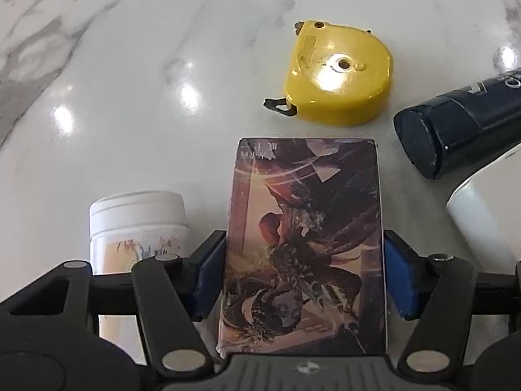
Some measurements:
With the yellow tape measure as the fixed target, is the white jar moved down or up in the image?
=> Up
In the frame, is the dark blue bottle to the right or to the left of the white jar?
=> Right
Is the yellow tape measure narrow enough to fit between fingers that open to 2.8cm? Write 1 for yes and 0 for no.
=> 0
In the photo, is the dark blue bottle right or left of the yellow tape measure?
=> Right
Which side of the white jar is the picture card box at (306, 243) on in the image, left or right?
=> Right
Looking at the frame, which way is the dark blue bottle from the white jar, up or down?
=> Up
